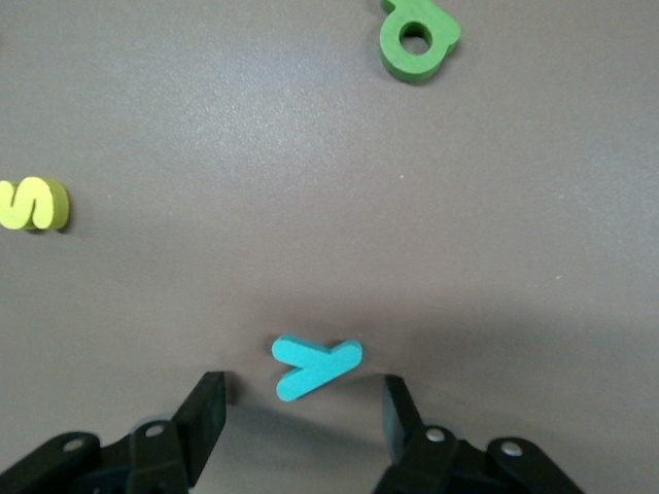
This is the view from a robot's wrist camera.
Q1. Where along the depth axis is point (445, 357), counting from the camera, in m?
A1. The camera is 0.149 metres from point (445, 357).

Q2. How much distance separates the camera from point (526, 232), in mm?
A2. Roughly 144 millimetres from the viewpoint.

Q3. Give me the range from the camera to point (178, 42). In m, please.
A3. Depth: 0.149 metres.

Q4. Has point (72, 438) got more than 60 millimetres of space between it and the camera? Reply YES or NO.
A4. YES.

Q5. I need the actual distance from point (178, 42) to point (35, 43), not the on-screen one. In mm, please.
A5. Straight line: 57 millimetres.

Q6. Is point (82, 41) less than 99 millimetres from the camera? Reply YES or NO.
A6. NO.

